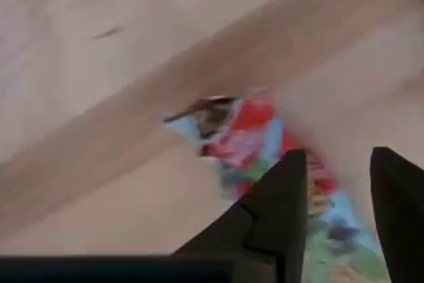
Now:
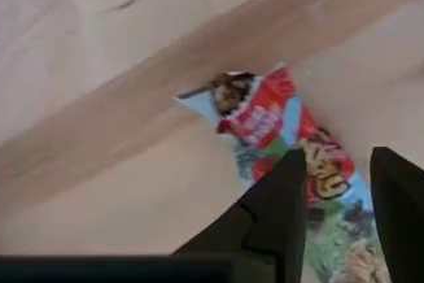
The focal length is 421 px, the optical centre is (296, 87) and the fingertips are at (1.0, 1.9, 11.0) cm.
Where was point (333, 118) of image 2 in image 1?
[314, 139]
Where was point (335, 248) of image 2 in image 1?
[319, 266]
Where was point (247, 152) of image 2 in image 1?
[229, 174]
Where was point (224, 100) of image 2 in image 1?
[207, 124]
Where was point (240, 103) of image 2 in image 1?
[222, 126]
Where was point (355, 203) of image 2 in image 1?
[339, 221]
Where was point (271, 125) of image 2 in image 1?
[252, 147]
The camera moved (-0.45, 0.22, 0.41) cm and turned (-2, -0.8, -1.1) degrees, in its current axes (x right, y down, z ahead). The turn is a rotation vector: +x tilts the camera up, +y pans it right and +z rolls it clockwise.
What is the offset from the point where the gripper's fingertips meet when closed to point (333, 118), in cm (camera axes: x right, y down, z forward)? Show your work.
Match in image 1: (314, 139)
Lens distortion: small
Without the rotation = (314, 139) rotated by (2, 0.8, 1.1) degrees = (319, 125)
Shift in x = 319 - 333 = -14 px
Pixels from centre = 319 - 296 = 23 px
Depth = (focal length * move right - pixels from centre * move ahead) / shift = (421 * (-0.45) - 23 * 0.41) / (-14) = (-189.45 - 9.43) / (-14) = -198.88 / (-14) = 14.2 cm
Right of the camera = (x - centre x) * depth / focal length = (333 - 296) * 14.2 / 421 = 1.2 cm
Down from the camera = (y - centre y) * depth / focal length = (118 - 87) * 14.2 / 421 = 1.0 cm
Offset = (right, down, depth) - fingertips = (1.2, 1.0, 14.2) - (1.0, 1.9, 11.0) = (0.2, -0.9, 3.2) cm
If I closed now, would that point be between the fingertips? no
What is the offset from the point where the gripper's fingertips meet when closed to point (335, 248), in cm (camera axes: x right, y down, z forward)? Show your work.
Match in image 1: (319, 266)
Lens distortion: small
Without the rotation = (319, 266) rotated by (2, 0.8, 1.1) degrees = (321, 249)
Shift in x = 321 - 335 = -14 px
Pixels from centre = 321 - 296 = 25 px
Depth = (focal length * move right - pixels from centre * move ahead) / shift = (421 * (-0.45) - 25 * 0.41) / (-14) = (-189.45 - 10.25) / (-14) = -199.7 / (-14) = 14.3 cm
Right of the camera = (x - centre x) * depth / focal length = (335 - 296) * 14.3 / 421 = 1.3 cm
Down from the camera = (y - centre y) * depth / focal length = (248 - 87) * 14.3 / 421 = 5.5 cm
Offset = (right, down, depth) - fingertips = (1.3, 5.5, 14.3) - (1.0, 1.9, 11.0) = (0.3, 3.6, 3.3) cm
If I closed now, would that point be between the fingertips? no
